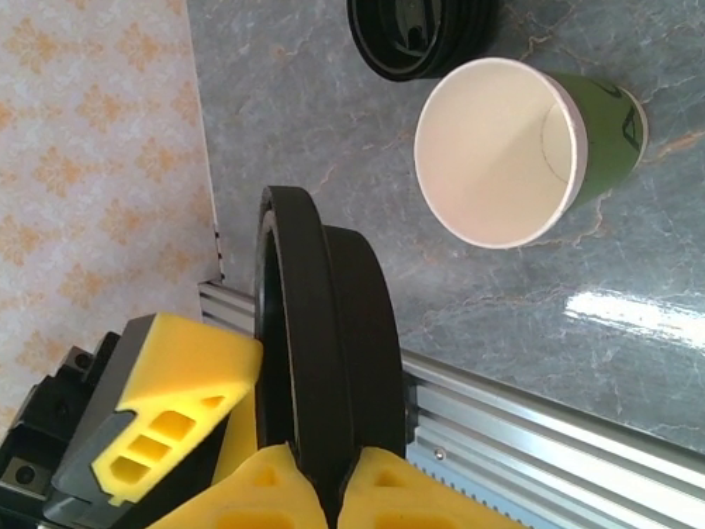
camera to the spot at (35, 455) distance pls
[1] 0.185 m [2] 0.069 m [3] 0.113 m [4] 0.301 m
1
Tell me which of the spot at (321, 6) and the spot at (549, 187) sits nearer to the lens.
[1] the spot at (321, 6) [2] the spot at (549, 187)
2
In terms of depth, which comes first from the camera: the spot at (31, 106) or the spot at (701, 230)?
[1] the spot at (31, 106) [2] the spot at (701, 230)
2
